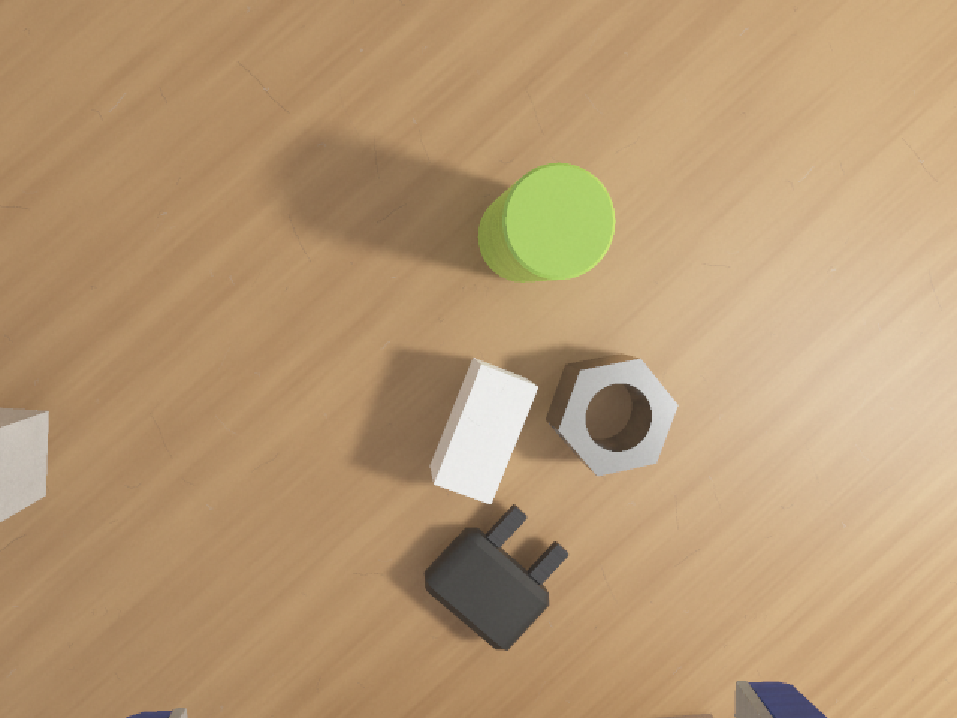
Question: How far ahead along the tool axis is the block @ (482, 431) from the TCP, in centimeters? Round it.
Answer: 13

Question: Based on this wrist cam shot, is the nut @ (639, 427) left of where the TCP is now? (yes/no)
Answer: no

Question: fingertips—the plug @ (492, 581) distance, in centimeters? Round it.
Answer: 15

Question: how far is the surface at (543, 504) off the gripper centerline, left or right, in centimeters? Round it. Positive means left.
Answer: -3

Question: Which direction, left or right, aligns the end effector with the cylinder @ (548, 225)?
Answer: right

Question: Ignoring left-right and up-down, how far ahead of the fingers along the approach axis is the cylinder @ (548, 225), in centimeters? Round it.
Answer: 10

